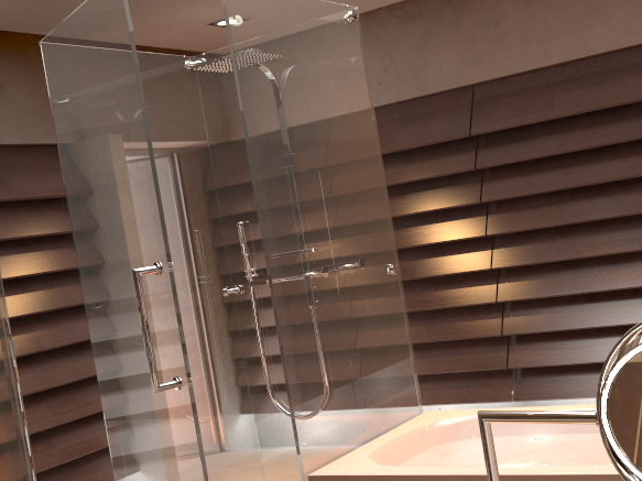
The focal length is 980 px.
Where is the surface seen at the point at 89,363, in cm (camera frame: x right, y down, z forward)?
(-121, 65, 512)

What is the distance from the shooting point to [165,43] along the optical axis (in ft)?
18.2

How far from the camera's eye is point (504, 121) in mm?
5351

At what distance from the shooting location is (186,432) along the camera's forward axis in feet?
10.2

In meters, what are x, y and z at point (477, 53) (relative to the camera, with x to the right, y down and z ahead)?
(0.88, -1.05, 5.47)

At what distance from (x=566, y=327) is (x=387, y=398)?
5.87 feet

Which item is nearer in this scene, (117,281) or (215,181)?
(117,281)

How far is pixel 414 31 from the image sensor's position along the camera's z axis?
18.6 ft

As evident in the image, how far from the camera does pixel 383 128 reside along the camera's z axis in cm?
584

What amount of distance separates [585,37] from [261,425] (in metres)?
2.62

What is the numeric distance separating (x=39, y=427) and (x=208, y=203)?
1413mm

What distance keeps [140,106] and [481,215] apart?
290cm

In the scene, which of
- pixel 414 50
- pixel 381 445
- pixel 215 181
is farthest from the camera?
pixel 414 50

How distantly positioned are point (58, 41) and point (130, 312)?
3.41 ft

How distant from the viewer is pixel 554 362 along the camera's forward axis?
17.4ft

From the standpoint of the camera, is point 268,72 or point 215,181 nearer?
point 268,72

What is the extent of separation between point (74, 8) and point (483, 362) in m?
2.90

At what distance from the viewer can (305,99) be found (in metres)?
3.63

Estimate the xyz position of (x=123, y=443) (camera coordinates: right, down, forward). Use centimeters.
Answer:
(-73, 75, 363)

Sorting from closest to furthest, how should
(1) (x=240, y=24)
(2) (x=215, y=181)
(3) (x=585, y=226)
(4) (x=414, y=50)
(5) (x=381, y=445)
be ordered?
(1) (x=240, y=24) → (5) (x=381, y=445) → (2) (x=215, y=181) → (3) (x=585, y=226) → (4) (x=414, y=50)

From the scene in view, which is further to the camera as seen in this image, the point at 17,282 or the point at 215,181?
the point at 17,282

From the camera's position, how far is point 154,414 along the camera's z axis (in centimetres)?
332

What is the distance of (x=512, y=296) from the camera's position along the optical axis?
5414mm
